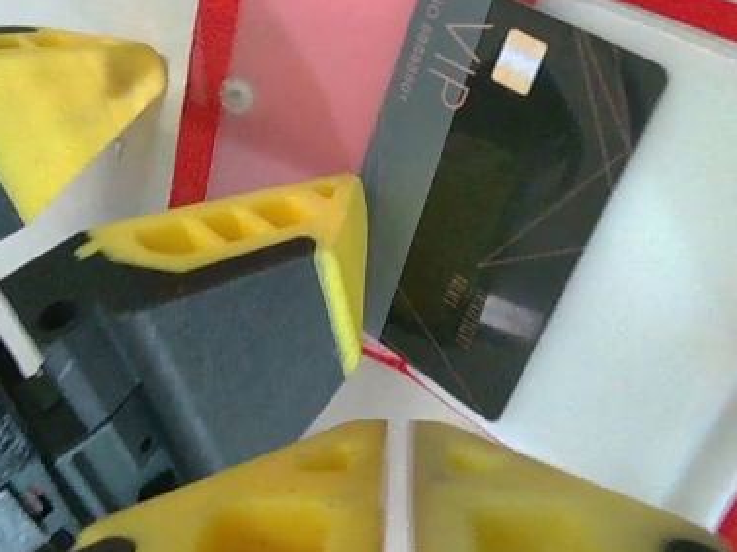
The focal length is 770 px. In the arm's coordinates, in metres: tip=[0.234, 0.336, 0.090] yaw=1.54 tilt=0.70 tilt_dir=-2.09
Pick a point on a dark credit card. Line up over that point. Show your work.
Dark credit card: pixel (531, 205)
Where the gripper would land: (627, 301)
Error right in the picture ≈ -0.020 m
Error up in the picture ≈ 0.018 m
Picture right, in the arm's axes = (cos(yaw), sin(yaw)) = (cos(1.54), sin(1.54)) = (0.031, 1.000)
Picture up, in the arm's axes = (-sin(yaw), cos(yaw)) = (-1.000, 0.031)
Move = error right * picture right + error up * picture up = -0.020 * (0.031, 1.000) + 0.018 * (-1.000, 0.031) = (-0.019, -0.019) m
Goal = tip + move = (0.234, 0.336) + (-0.019, -0.019) = (0.215, 0.317) m
Distance to move = sqrt((-0.019)^2 + (-0.019)^2) = 0.027 m
Lined up before the move (within 0.02 m)? 0.027 >= 0.02, so no
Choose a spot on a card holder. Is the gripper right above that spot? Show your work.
Card holder: pixel (223, 8)
Where the gripper would land: (627, 301)
Error right in the picture ≈ -0.107 m
Error up in the picture ≈ 0.062 m
Picture right, in the arm's axes = (cos(yaw), sin(yaw)) = (cos(1.54), sin(1.54)) = (0.031, 1.000)
Picture up, in the arm's axes = (-sin(yaw), cos(yaw)) = (-1.000, 0.031)
Move = error right * picture right + error up * picture up = -0.107 * (0.031, 1.000) + 0.062 * (-1.000, 0.031) = (-0.065, -0.105) m
Goal = tip + move = (0.234, 0.336) + (-0.065, -0.105) = (0.169, 0.231) m
Distance to move = sqrt((-0.065)^2 + (-0.105)^2) = 0.123 m
Lined up (within 0.02 m)? 0.123 >= 0.02, so no
